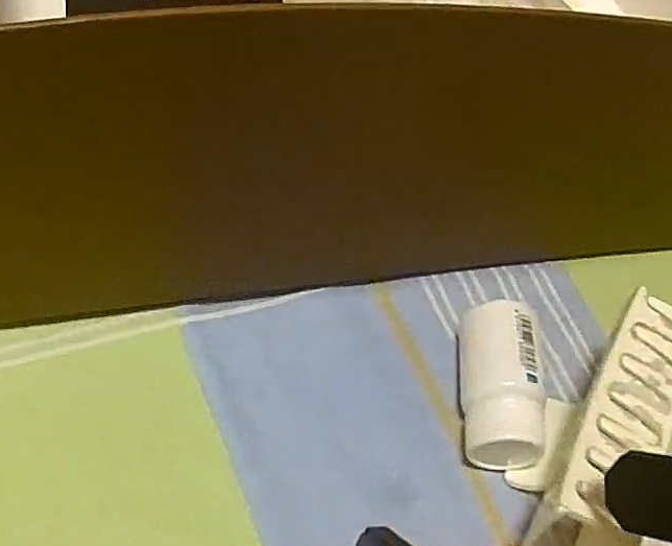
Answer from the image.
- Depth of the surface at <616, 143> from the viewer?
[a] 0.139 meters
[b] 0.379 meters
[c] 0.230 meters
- [c]
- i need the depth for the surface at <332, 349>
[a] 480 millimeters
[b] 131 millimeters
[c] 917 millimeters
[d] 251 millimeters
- [d]
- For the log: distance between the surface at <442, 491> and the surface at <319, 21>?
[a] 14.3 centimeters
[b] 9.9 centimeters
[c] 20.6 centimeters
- [a]
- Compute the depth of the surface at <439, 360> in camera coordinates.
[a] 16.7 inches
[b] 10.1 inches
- [b]
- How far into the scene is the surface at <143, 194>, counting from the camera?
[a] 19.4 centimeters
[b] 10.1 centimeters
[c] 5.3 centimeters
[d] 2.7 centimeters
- [a]
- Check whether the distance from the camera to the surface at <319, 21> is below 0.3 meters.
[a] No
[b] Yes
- [b]
